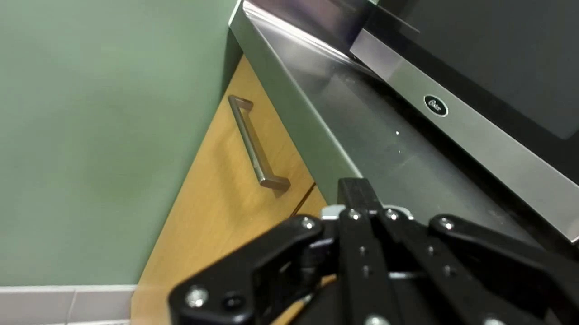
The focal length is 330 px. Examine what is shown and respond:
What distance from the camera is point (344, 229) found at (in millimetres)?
115

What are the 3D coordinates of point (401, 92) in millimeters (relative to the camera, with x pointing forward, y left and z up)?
(455, -150, 98)

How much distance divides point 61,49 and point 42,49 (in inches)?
0.88

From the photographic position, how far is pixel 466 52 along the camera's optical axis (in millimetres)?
391

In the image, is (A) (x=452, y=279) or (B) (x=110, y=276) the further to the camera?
(B) (x=110, y=276)

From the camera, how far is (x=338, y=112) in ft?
1.02

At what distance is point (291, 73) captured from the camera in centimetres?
33.4

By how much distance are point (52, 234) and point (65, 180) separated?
13.2 centimetres

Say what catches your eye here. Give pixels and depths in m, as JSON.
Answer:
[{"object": "green wall", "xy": [113, 136], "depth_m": 0.554}]

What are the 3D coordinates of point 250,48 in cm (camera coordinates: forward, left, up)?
(42.5, 5.3, 14.8)

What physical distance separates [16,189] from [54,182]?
0.186 feet

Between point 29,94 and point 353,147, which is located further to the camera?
point 29,94

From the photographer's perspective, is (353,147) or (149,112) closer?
(353,147)

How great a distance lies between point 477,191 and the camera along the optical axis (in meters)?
0.33

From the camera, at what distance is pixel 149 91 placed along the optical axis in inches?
20.89

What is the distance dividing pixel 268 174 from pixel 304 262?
0.21 m

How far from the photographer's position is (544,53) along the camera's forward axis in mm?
325

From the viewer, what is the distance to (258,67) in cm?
39.3
